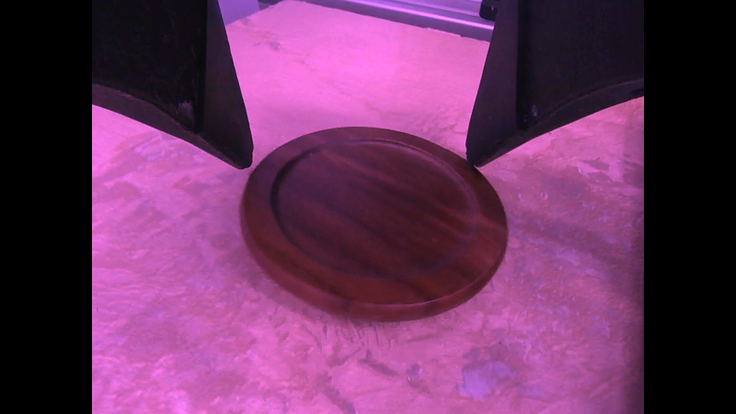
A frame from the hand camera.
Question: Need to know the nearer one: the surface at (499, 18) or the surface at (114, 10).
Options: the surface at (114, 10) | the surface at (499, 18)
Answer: the surface at (114, 10)

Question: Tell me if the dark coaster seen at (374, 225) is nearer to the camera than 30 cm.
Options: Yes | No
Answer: Yes

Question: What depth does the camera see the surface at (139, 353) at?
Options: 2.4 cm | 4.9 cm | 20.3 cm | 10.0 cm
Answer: 10.0 cm

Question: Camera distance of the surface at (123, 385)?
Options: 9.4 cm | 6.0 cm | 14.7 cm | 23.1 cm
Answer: 9.4 cm

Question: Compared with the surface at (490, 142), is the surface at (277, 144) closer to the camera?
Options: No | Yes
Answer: No

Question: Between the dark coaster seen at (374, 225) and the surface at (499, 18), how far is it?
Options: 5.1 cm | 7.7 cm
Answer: 7.7 cm

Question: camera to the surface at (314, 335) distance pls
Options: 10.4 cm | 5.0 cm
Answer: 10.4 cm

